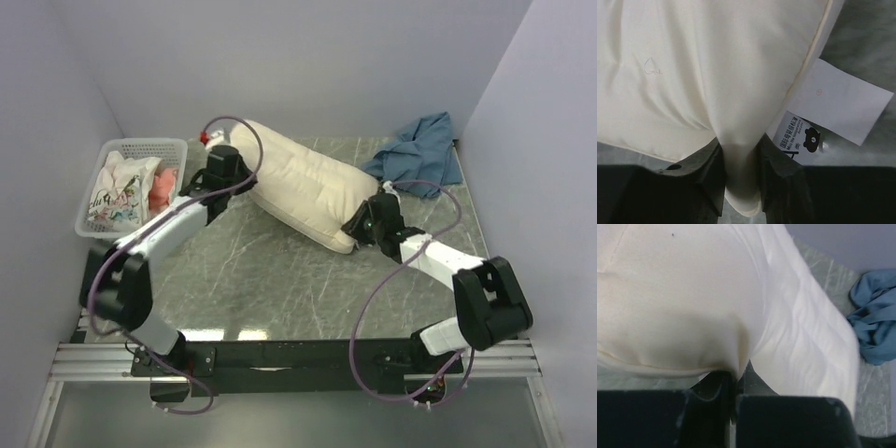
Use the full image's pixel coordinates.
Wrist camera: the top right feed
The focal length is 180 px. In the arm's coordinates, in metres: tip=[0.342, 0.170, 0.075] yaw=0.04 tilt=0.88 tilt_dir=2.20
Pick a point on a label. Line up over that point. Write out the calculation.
Label: pixel (833, 105)
Going straight down, the gripper lands at: (778, 119)
Error right in the picture: about 0.054 m
Error up in the picture: about 0.020 m
Picture right, in the arm's axes = (cos(yaw), sin(yaw)) = (cos(0.04), sin(0.04)) = (0.999, 0.040)
Picture up, in the arm's axes = (-sin(yaw), cos(yaw)) = (-0.040, 0.999)
Move = error right * picture right + error up * picture up = 0.054 * (0.999, 0.040) + 0.020 * (-0.040, 0.999) = (0.053, 0.022) m
Target = tip + move = (0.342, 0.170) + (0.053, 0.022) = (0.395, 0.192) m
Length of the move = sqrt(0.053^2 + 0.022^2) = 0.057 m
Already lined up (within 0.02 m)? 0.057 >= 0.02, so no
